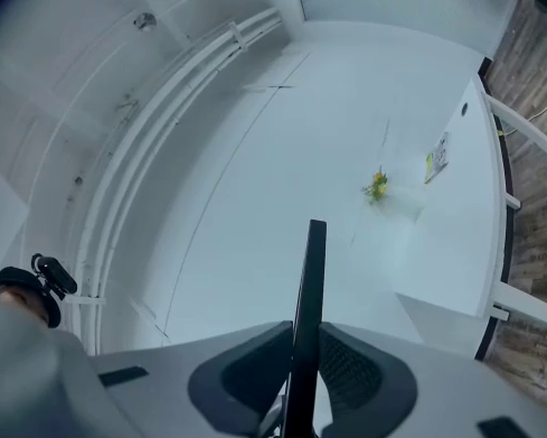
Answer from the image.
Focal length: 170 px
- range to pixel (208, 254) (cm): 123
- shallower of pixel (430, 216) and pixel (189, 127): pixel (430, 216)
- measured depth of pixel (409, 201) (cm): 74
- pixel (215, 178) z-depth (cm): 144
- pixel (415, 111)-pixel (373, 92) closer to camera: pixel (415, 111)
- measured distance pixel (409, 201) to pixel (373, 92) (cm): 110
